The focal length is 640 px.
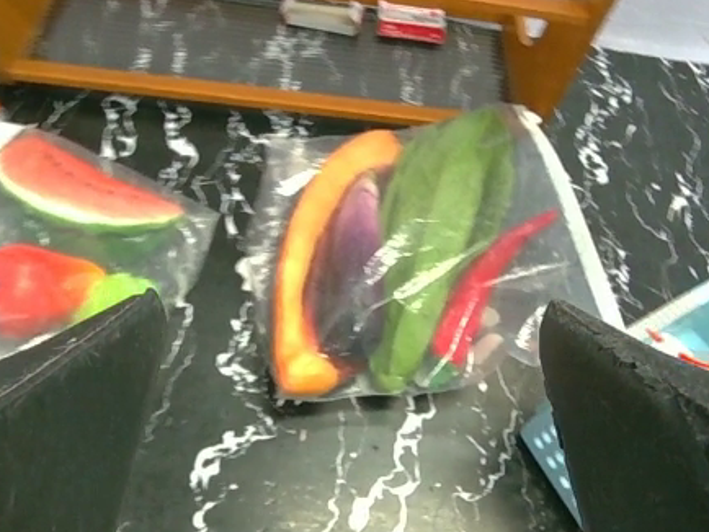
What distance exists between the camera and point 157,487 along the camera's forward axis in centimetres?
41.9

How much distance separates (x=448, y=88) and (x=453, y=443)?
0.353 meters

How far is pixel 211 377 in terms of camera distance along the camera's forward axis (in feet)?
1.510

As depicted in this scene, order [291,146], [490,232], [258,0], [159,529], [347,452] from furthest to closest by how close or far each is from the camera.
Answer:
[258,0], [291,146], [490,232], [347,452], [159,529]

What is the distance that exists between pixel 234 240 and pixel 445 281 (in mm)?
173

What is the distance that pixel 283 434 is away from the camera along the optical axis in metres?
0.448

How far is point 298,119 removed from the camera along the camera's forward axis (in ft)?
1.939

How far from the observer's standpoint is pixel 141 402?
0.139 metres

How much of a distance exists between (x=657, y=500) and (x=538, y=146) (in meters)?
0.481

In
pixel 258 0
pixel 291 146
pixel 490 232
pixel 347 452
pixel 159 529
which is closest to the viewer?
pixel 159 529

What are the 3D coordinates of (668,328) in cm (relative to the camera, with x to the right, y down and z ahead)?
(22.3, 4.4, 45.4)

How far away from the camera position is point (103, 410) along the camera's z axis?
0.118m

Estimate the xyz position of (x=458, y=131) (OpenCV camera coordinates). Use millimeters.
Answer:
(87, -114, 535)

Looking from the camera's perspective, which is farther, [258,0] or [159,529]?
[258,0]

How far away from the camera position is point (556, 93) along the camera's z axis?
21.62 inches

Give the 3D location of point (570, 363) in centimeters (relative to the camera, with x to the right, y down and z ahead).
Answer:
(4.3, 1.9, 12.8)

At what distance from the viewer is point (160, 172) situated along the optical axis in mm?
541

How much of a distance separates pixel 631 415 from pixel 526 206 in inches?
16.79

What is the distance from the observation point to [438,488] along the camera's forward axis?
44.5 centimetres

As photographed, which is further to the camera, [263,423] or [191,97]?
[191,97]

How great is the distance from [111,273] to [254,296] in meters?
0.105

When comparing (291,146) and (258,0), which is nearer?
(291,146)

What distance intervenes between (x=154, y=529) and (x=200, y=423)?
0.071m
